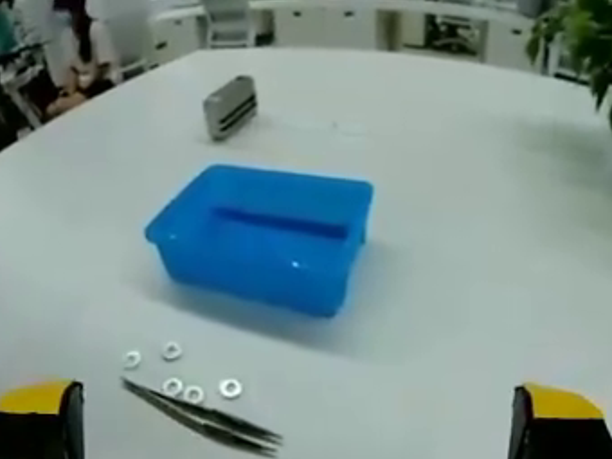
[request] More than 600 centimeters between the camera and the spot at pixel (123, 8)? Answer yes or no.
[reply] No
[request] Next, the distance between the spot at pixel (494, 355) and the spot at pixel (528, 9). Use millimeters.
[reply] Roughly 3335 millimeters.
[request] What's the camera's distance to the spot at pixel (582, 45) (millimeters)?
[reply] 386 millimeters.
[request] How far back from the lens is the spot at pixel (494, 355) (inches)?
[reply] Looks like 9.6 inches.
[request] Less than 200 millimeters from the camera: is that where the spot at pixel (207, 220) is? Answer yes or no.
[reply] No
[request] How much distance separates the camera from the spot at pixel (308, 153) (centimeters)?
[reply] Roughly 49.9 centimeters.
